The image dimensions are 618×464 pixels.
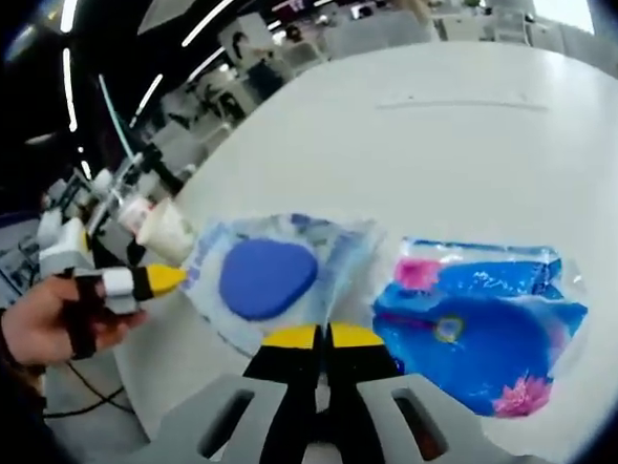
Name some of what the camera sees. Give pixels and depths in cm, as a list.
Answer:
- blue bag (483, 328): 8.5 cm

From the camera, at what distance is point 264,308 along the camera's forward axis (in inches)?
6.44

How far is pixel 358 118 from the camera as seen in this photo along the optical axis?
306 millimetres

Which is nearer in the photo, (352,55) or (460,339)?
(460,339)

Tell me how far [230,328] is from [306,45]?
2.79m

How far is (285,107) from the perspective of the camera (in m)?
0.51

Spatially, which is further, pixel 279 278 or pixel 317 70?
pixel 317 70

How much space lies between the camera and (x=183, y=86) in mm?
3020

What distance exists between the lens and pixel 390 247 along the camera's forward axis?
162mm

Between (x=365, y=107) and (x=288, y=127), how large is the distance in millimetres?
161

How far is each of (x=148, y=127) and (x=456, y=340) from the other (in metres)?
4.93

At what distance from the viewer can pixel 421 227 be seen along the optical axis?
15.8 cm

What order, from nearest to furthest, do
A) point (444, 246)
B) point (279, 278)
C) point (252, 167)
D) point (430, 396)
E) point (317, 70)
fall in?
point (430, 396) → point (444, 246) → point (279, 278) → point (252, 167) → point (317, 70)

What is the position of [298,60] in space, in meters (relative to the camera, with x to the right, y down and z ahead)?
(-0.139, -2.027, 2.062)

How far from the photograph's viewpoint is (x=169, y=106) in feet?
10.26

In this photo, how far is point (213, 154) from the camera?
1.779ft

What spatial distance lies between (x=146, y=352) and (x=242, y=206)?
0.851 ft

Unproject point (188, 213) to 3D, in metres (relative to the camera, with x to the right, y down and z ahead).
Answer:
(-0.231, -0.033, 0.381)
